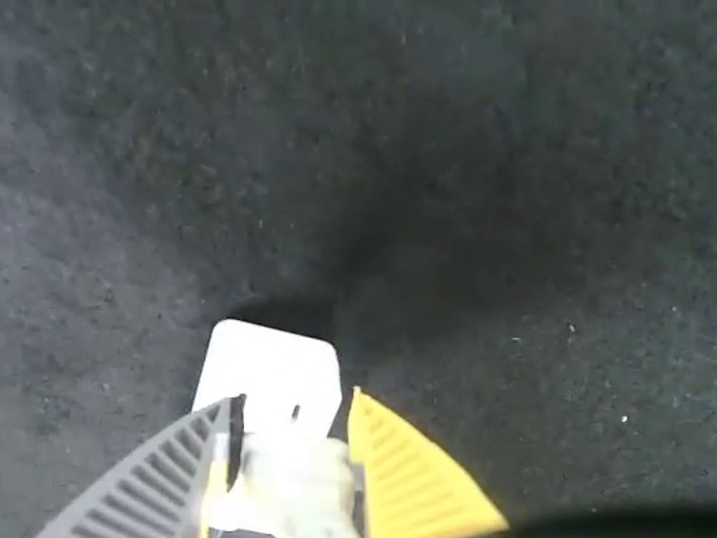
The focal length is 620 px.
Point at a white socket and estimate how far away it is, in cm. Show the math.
Location: (270, 365)
Edge pixels: (203, 366), (341, 401)
Size in pixels = √((341 - 203)² + (401 - 366)²) = 142 px
Actual size ≈ 3.2 cm
Depth = focal length × actual size / size in pixels = 620 × 3.2 / 142 = 14.0 cm
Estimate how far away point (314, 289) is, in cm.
14.0
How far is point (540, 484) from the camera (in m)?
0.167
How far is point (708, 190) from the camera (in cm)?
13.0
